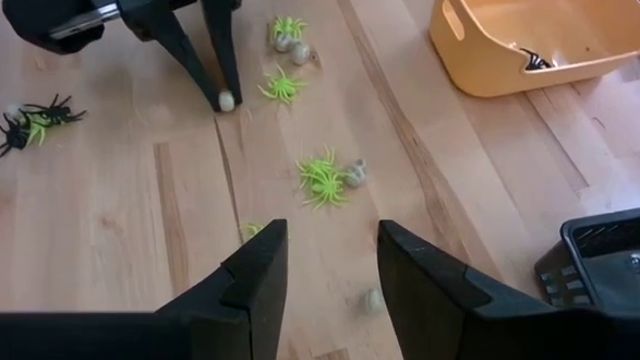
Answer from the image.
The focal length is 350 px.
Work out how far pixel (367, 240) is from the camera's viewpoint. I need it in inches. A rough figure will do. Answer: 9 in
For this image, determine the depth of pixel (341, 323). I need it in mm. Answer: 198 mm
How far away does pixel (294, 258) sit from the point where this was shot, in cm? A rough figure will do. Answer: 21 cm
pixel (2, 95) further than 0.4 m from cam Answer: no
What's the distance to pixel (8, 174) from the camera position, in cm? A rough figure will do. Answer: 22 cm
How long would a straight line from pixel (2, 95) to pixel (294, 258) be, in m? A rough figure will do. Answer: 0.24 m
